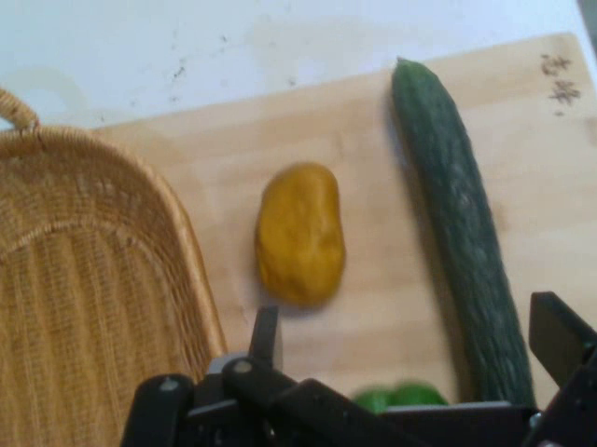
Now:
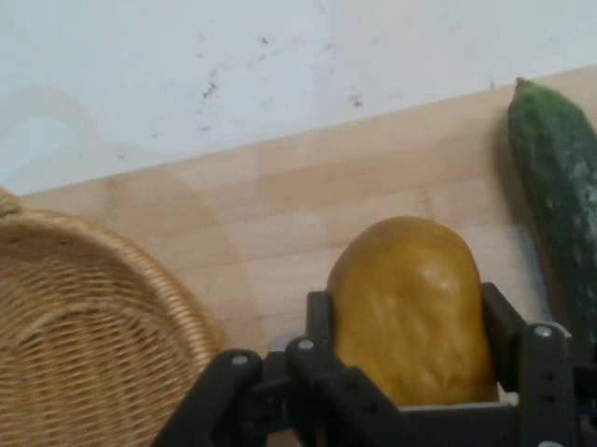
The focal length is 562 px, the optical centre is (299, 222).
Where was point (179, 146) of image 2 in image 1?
[153, 110]
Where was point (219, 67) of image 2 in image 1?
[187, 55]
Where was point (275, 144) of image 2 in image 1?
[230, 107]
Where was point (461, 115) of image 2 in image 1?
[364, 87]
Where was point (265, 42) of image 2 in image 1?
[224, 39]
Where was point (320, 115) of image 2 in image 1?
[264, 87]
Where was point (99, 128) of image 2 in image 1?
[86, 98]
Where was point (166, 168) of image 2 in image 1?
[142, 124]
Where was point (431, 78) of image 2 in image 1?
[344, 64]
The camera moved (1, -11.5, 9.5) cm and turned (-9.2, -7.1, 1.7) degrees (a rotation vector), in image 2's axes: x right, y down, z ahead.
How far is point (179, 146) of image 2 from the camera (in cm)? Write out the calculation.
Same point in image 1: (153, 110)
Lens distortion: small
Without the rotation = (153, 110) rotated by (9.2, 7.1, -1.7) degrees = (216, 20)
Parallax in y = 20 − 146 = -126 px
Pixels from centre = 20 − 222 = -202 px
Depth = (focal length × move down − pixels from centre × move ahead) / parallax = (562 × (-11.5) − (-202) × 9.5) / (-126) = (-6463 − (-1919)) / (-126) = -4544 / (-126) = 36.1 cm
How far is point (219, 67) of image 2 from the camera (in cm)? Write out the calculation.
Same point in image 1: (187, 55)
Lens distortion: small
Without the rotation = (187, 55) rotated by (9.2, 7.1, -1.7) degrees = (247, -42)
Parallax in y = -42 − 67 = -109 px
Pixels from centre = -42 − 222 = -264 px
Depth = (focal length × move down − pixels from centre × move ahead) / parallax = (562 × (-11.5) − (-264) × 9.5) / (-109) = (-6463 − (-2508)) / (-109) = -3955 / (-109) = 36.3 cm
